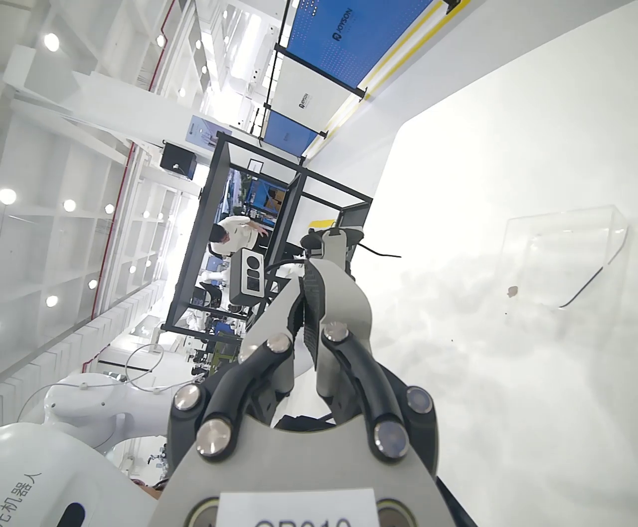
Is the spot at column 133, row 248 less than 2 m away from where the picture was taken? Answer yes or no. No.
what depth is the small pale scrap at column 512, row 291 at 0.27 m.
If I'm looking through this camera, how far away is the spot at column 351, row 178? 2.39 m.
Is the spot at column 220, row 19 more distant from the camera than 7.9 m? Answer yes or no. No.
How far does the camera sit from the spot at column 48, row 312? 2.93 m.
